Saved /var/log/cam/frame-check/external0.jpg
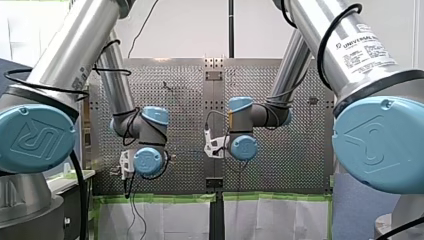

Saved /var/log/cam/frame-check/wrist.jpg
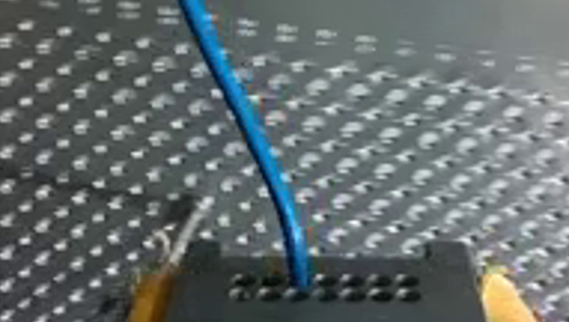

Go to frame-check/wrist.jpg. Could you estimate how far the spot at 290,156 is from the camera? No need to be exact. approx. 19 inches
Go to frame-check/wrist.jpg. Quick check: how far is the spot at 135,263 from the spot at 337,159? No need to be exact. approx. 5 inches
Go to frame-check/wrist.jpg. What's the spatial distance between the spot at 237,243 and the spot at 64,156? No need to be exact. approx. 4 inches
